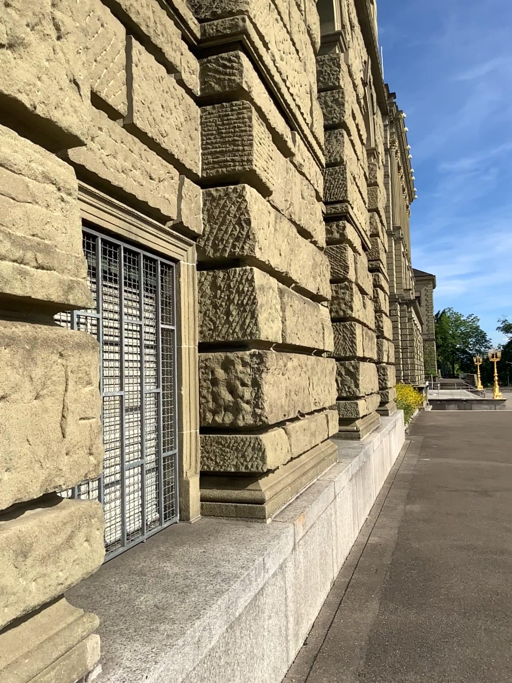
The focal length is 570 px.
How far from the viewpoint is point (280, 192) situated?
4.17 m

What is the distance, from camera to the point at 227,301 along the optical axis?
3.45m

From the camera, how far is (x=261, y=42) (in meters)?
3.95

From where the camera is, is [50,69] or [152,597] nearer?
[50,69]

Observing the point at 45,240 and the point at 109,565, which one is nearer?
the point at 45,240

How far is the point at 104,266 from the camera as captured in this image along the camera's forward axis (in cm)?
279

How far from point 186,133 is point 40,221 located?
2023 millimetres

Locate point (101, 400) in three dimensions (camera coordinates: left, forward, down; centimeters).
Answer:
(76, 282, 33)

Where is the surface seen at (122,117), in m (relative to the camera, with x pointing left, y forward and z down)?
(0.58, 2.48, -0.94)

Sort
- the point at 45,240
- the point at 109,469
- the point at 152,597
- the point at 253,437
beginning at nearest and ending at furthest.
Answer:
the point at 45,240
the point at 152,597
the point at 109,469
the point at 253,437

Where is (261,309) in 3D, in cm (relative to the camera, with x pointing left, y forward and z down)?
(-4, 353, -15)

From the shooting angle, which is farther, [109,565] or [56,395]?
[109,565]

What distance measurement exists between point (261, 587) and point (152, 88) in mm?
2533

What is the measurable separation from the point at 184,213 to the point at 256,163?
699 millimetres

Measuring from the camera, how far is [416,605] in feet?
12.0

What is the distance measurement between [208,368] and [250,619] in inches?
54.6

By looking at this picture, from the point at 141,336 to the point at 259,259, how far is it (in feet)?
3.02

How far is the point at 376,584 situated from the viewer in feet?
13.2

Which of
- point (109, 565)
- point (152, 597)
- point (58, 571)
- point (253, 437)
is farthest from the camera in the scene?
point (253, 437)

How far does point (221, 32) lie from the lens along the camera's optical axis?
11.5 ft

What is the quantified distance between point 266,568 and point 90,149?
202cm

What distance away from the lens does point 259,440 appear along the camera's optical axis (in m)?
3.34

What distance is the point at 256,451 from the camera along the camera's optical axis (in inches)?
131
